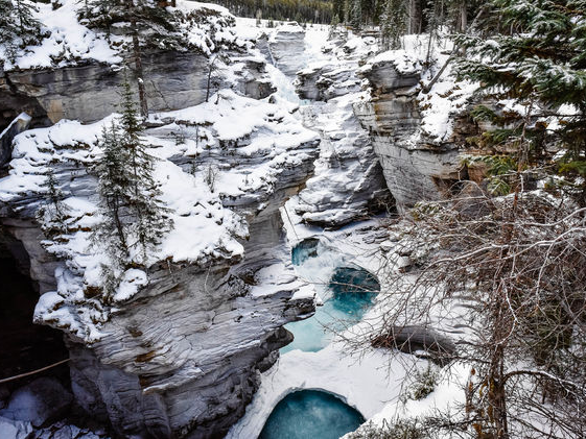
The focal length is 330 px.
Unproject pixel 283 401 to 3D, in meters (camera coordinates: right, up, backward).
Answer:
(-0.36, -7.41, -13.24)

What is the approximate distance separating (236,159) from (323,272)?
1224cm

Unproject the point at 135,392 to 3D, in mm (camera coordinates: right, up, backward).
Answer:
(-5354, -5912, -11361)

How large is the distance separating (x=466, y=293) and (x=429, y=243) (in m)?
0.99

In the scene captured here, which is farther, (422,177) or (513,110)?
(422,177)

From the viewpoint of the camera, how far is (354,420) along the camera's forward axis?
12.1 m

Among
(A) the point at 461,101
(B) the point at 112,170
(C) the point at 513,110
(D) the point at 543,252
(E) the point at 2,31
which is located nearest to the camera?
(D) the point at 543,252

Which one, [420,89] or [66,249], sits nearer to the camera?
[66,249]

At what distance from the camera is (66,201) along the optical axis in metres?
10.3

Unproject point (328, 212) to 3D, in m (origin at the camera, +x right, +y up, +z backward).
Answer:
(2.82, 0.57, -25.46)

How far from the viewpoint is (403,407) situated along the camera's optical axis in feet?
22.9

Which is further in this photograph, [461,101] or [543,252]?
[461,101]

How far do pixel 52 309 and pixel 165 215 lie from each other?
4.03 meters

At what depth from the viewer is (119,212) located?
402 inches

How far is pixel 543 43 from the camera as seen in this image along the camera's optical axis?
587 cm

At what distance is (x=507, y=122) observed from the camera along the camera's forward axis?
7229 millimetres

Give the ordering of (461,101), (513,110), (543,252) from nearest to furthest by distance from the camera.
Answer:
(543,252) → (513,110) → (461,101)

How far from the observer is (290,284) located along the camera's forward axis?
487 inches

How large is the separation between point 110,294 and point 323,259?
16.1 m

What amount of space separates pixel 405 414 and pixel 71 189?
11458 millimetres

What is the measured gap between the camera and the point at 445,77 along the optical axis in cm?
1989

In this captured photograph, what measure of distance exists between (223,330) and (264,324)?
4.94 ft

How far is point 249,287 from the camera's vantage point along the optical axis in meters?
11.9
